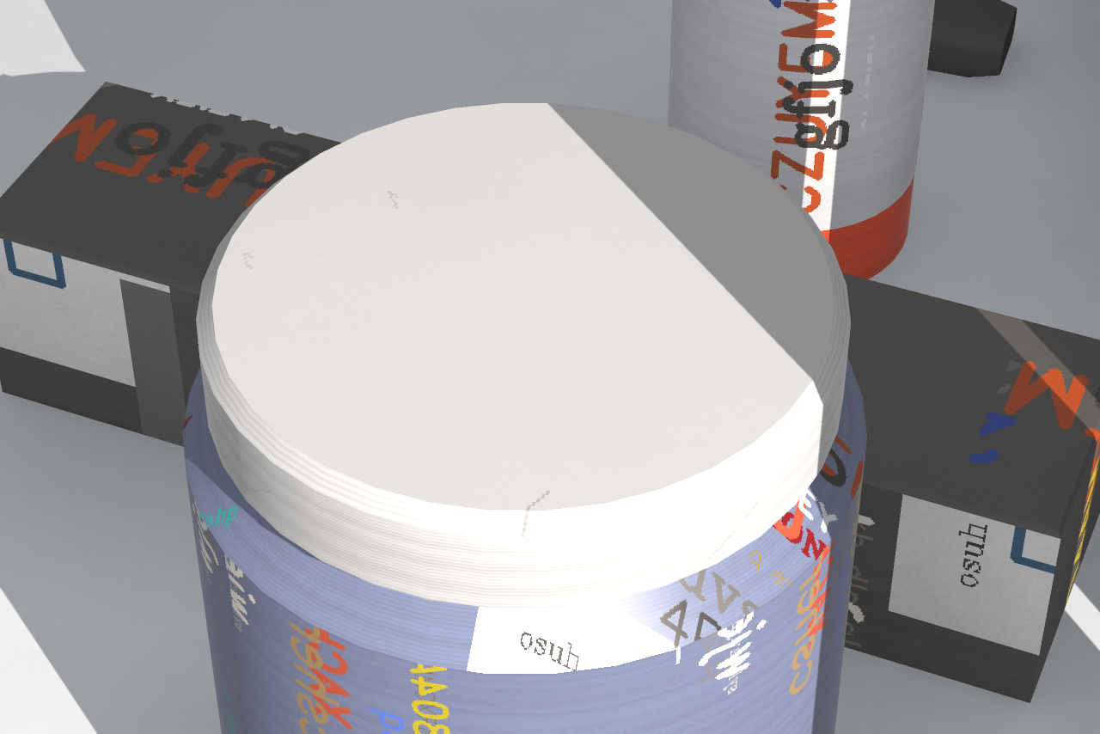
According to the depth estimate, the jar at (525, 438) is 282 millimeters from the camera.
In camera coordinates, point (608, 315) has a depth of 297 millimeters.
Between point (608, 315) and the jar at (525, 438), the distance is 22 millimeters.
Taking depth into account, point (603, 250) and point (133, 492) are 153 millimeters apart.
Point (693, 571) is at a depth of 285 millimeters.
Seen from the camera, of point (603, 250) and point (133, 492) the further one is point (133, 492).
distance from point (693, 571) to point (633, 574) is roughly 8 millimeters
